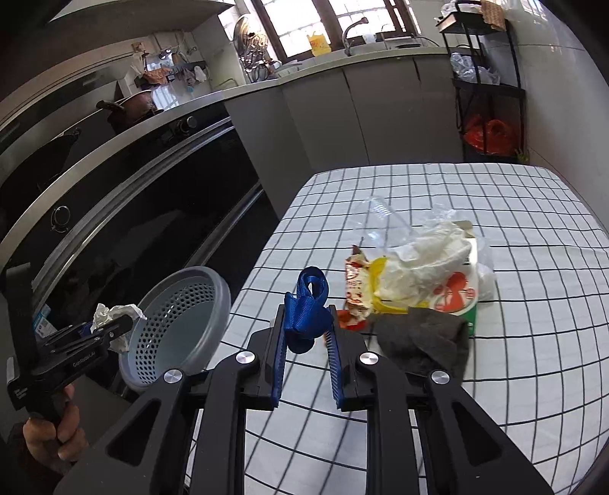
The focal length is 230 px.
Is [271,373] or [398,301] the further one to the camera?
[398,301]

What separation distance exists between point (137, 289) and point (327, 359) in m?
0.50

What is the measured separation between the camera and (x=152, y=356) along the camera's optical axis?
1.289ft

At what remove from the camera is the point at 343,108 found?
100.9 cm

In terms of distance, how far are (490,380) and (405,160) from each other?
1.20 meters

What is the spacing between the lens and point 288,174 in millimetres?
1108

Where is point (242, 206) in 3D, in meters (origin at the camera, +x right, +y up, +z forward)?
(-0.235, 0.199, 0.827)

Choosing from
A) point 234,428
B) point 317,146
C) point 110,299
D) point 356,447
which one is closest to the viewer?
point 234,428

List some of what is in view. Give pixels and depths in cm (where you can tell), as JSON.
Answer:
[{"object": "blue ribbon strap", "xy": [308, 308], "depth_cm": 10.6}, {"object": "bin", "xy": [179, 324], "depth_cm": 47.5}, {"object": "checked tablecloth", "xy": [495, 381]}, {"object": "black rack", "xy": [491, 95]}]

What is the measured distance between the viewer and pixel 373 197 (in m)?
0.44

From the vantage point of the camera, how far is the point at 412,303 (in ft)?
0.71

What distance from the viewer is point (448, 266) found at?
0.18 metres

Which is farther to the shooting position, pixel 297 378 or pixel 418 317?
pixel 297 378

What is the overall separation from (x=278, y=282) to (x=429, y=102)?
111.3 centimetres

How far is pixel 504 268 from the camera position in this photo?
224 mm

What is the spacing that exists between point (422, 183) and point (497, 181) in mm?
179

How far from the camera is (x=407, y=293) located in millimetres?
218

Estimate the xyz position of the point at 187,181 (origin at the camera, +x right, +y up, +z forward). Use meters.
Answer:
(-0.347, 0.232, 0.598)
